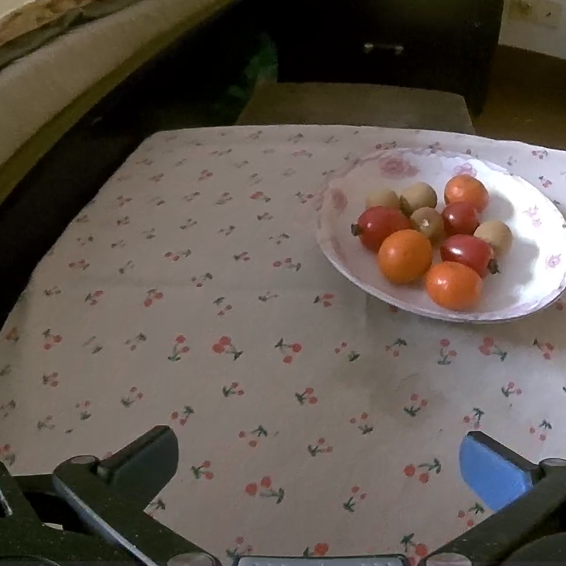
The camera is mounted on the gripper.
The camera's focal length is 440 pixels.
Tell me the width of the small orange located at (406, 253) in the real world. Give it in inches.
Probably around 1.3in.
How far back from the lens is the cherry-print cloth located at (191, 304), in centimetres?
Estimated at 27.8cm.
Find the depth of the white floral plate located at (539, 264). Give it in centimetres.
Around 27.8cm.
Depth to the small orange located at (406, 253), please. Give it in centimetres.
Around 25.9cm.
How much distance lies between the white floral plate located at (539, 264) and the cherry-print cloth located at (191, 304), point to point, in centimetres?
About 24.0cm.
